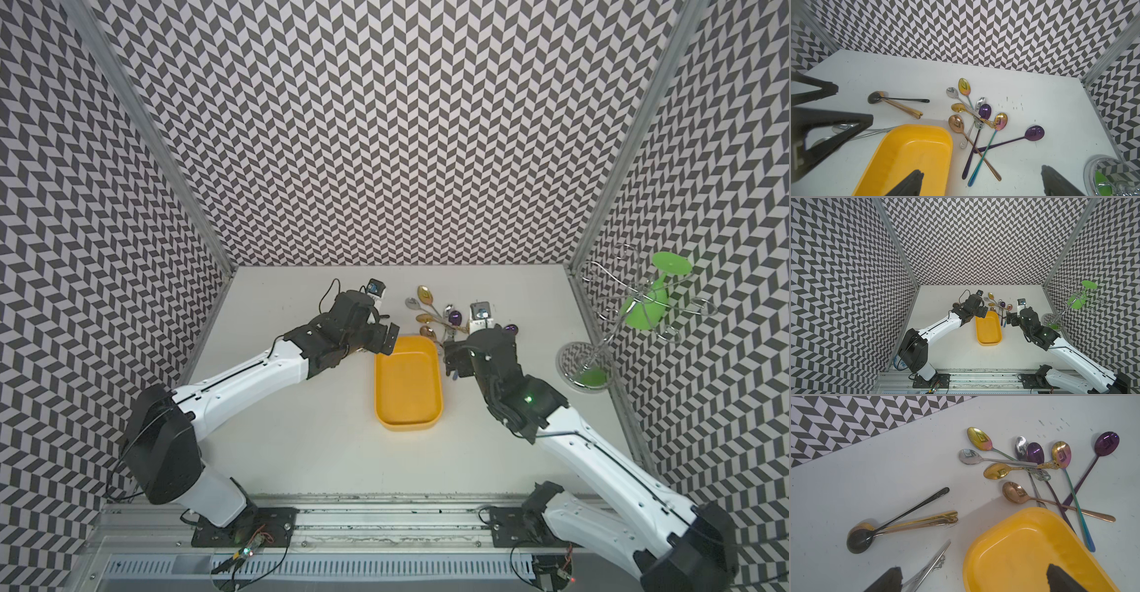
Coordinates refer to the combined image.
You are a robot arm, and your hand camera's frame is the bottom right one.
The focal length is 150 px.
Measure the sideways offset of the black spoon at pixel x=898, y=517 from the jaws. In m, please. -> 0.13 left
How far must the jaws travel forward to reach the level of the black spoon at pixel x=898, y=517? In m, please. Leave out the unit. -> 0.18
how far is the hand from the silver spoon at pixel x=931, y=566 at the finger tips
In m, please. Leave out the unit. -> 0.20
